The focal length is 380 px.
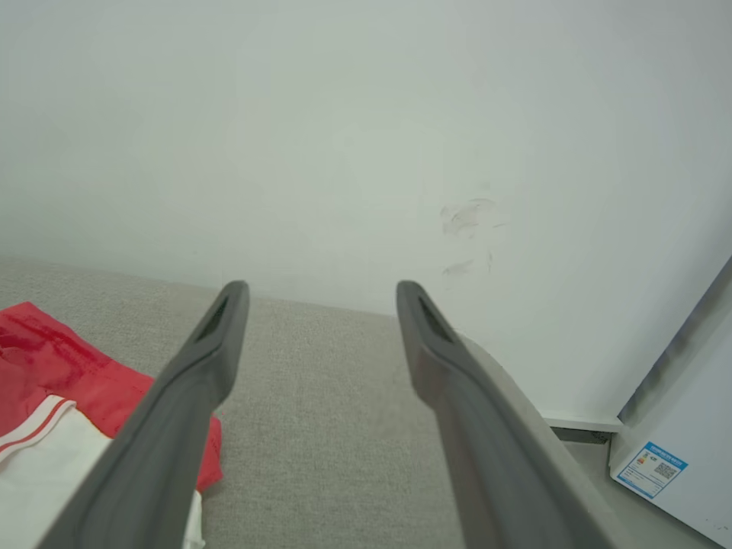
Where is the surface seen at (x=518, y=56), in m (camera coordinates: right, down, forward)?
(0.214, -0.310, 0.545)

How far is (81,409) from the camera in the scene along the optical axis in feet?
0.701

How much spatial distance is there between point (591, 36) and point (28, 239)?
89.7cm

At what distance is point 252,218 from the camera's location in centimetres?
57.1

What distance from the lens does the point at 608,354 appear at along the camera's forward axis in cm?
85.2

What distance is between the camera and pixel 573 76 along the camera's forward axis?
57.3 centimetres

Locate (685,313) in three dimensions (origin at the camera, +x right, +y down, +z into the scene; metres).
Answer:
(0.661, 0.082, 0.834)

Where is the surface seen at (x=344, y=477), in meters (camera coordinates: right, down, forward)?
(-0.015, 0.140, 0.255)

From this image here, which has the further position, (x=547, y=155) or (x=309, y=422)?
(x=547, y=155)

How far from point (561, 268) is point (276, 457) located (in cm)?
64.8

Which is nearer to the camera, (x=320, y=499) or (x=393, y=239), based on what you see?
(x=320, y=499)

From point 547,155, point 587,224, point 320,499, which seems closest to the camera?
point 320,499

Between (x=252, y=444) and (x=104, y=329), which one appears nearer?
(x=252, y=444)

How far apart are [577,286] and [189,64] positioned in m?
0.757

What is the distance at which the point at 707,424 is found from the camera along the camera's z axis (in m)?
0.739

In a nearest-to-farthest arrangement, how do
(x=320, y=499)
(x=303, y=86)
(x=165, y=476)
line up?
(x=165, y=476), (x=320, y=499), (x=303, y=86)

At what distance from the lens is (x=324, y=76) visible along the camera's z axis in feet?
1.658

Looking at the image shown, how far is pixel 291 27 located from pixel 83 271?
0.403 m

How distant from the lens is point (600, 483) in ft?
2.773

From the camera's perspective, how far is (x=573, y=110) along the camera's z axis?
23.43 inches

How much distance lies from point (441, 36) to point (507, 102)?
0.139 meters

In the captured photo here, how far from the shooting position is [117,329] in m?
0.303

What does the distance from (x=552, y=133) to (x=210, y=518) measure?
2.158 ft
